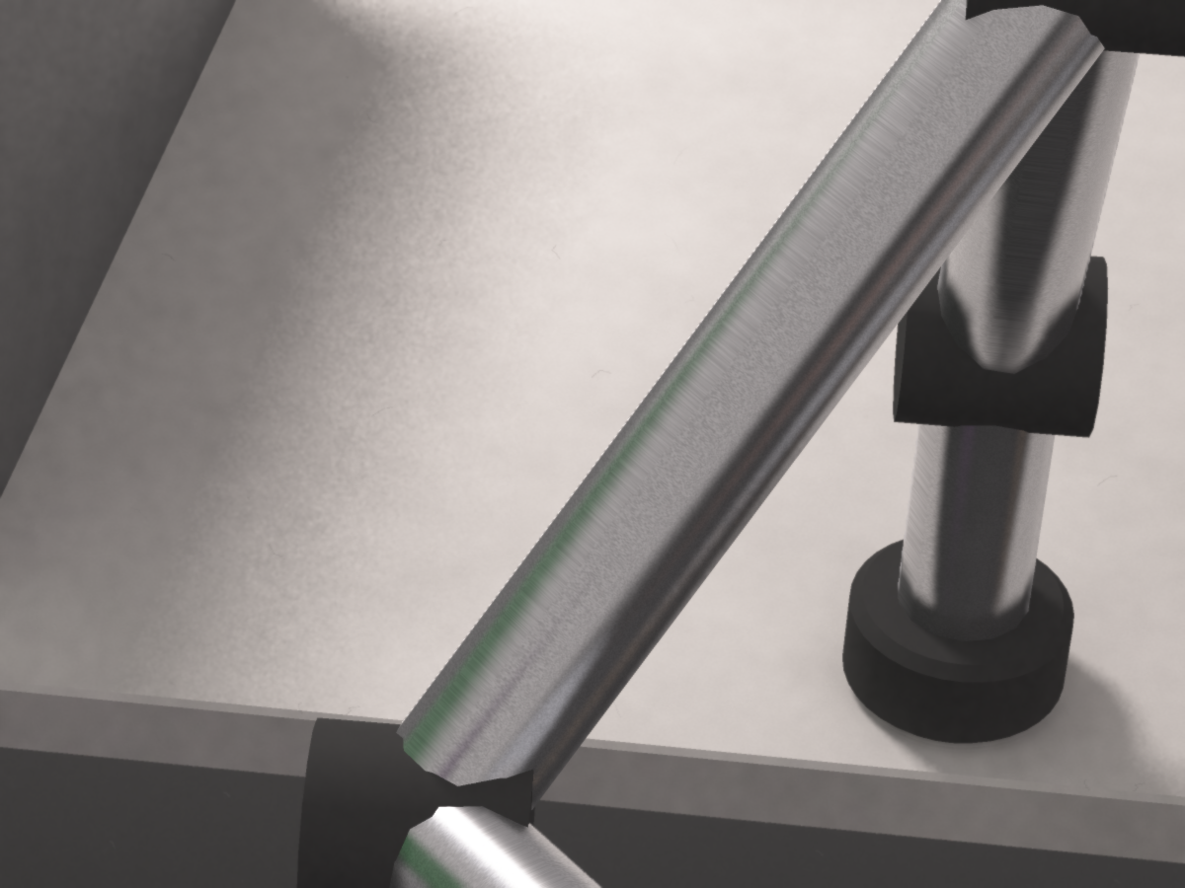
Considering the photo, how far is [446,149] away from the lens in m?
1.664

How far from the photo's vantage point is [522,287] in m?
1.599

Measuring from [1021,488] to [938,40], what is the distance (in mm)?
255

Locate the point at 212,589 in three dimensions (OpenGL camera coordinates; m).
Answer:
(-0.128, -0.049, -1.462)

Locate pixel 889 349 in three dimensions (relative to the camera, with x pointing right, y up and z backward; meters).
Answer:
(0.108, 0.034, -1.581)

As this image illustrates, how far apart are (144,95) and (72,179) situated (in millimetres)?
96

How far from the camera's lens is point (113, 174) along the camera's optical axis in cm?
157.8

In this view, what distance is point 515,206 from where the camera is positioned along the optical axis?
163.8 cm

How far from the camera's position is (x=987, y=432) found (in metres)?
1.352

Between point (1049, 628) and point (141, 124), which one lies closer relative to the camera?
point (1049, 628)

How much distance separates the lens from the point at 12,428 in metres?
1.493

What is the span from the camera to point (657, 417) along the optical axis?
3.823 ft

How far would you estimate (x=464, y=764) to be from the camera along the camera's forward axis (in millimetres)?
1170

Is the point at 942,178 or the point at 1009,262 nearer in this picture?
the point at 942,178

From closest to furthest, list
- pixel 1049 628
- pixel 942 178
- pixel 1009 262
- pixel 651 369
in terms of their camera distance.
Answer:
pixel 942 178
pixel 1009 262
pixel 1049 628
pixel 651 369

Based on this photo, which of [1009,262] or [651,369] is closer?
[1009,262]

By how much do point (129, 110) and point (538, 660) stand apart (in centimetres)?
48.4

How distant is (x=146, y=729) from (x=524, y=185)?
318 mm

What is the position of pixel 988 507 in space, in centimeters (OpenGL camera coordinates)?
(12.6, -2.0, -137.2)

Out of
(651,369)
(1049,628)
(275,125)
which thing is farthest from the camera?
(275,125)

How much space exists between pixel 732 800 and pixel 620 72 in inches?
15.41

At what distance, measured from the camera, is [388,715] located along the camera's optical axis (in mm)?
1418

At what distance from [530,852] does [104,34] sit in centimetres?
48.3
